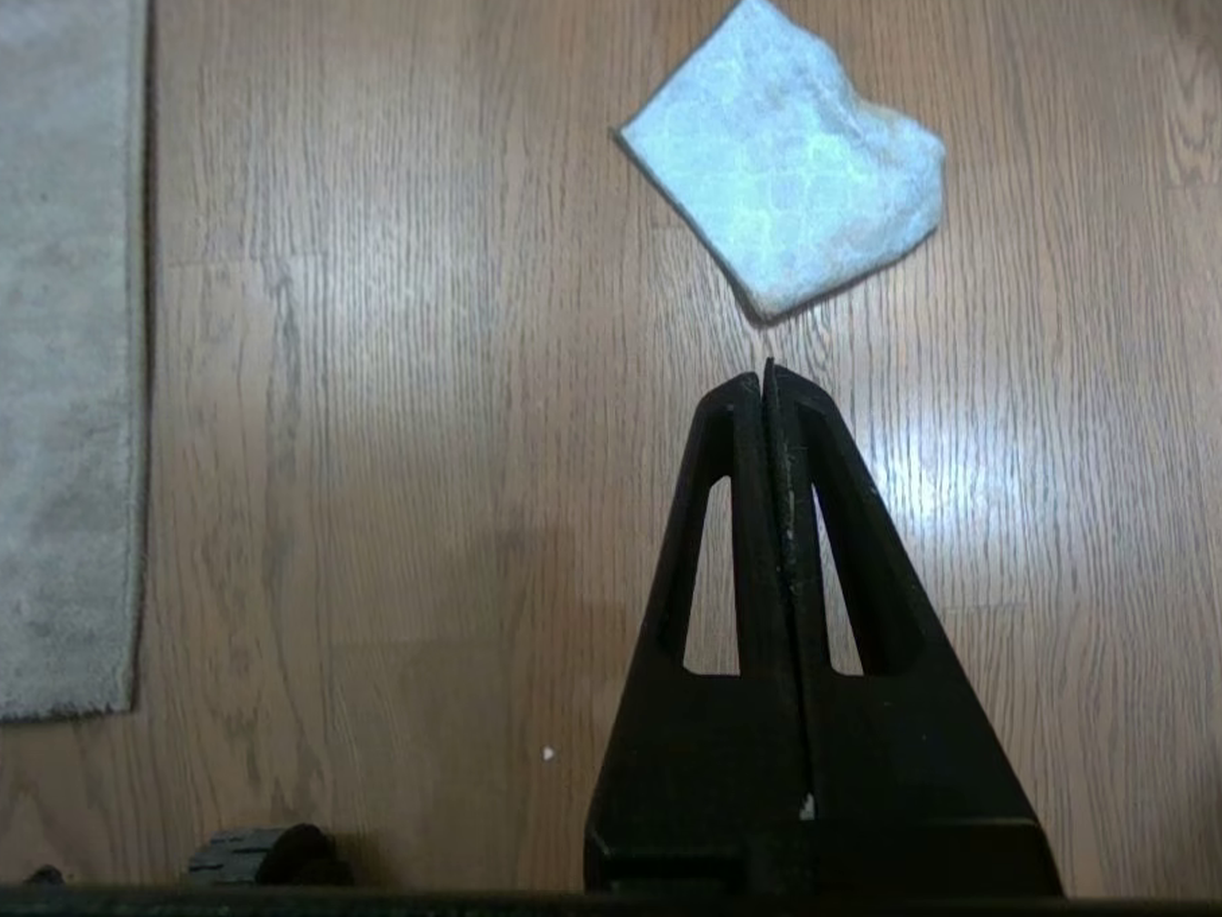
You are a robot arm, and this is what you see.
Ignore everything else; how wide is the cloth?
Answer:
0.219 m.
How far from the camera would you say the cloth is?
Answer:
0.636 m.
